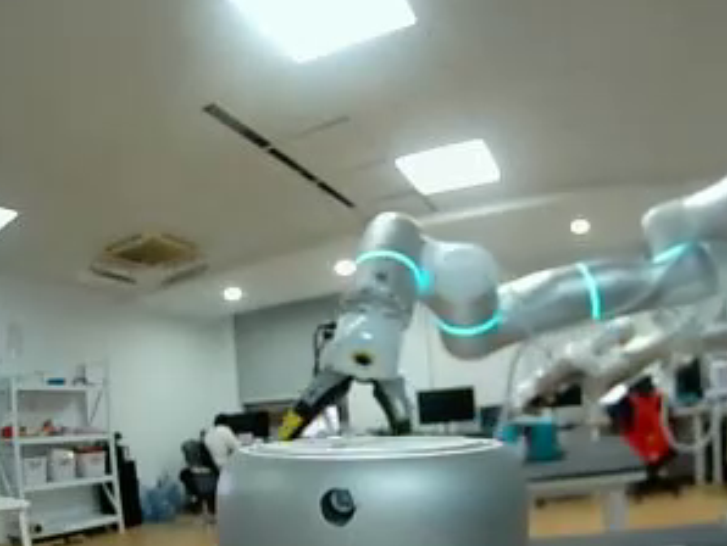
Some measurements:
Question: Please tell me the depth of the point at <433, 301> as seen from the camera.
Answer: Around 0.74 m

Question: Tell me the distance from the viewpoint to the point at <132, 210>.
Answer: Around 3.62 m

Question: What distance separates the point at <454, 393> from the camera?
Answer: Around 4.98 m

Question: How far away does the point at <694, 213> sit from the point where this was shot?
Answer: Around 0.66 m

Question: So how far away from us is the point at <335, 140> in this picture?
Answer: Around 3.13 m

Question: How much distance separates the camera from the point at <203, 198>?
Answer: Around 3.64 m

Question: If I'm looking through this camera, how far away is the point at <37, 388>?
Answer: Around 3.96 m

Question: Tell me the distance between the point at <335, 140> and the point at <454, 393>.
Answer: Around 2.94 m

